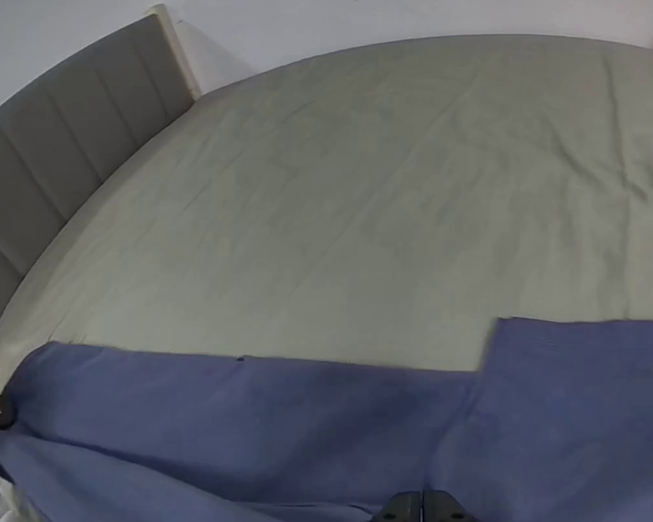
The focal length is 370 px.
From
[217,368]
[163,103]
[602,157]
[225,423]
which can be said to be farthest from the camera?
[163,103]

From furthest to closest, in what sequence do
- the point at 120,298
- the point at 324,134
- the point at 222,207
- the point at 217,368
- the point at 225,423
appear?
the point at 324,134 → the point at 222,207 → the point at 120,298 → the point at 217,368 → the point at 225,423

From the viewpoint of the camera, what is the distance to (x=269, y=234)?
1.142 feet

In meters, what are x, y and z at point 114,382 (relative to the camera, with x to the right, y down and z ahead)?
(-0.193, 0.093, 0.287)

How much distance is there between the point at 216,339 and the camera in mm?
274

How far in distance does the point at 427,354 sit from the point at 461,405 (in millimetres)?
40

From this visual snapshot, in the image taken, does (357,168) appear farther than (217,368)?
Yes

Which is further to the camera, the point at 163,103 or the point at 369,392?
the point at 163,103

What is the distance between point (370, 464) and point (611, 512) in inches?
4.75

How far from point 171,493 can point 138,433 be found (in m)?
0.075

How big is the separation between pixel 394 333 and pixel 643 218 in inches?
8.79

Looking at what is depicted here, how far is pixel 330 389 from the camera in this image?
0.203 m

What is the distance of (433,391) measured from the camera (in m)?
0.180

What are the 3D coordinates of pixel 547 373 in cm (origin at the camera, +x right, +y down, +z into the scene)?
(11.7, 5.7, 16.4)

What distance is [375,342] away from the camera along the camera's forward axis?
0.220m

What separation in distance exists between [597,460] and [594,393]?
0.038m

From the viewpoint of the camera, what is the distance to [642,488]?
99 millimetres

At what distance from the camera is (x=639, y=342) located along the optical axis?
0.153 metres

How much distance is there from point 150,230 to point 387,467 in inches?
17.19

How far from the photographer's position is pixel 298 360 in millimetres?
229

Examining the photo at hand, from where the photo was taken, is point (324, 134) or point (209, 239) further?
point (324, 134)

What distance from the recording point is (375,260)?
10.78 inches

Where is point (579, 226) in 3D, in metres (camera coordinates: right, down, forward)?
(0.186, -0.035, 0.232)
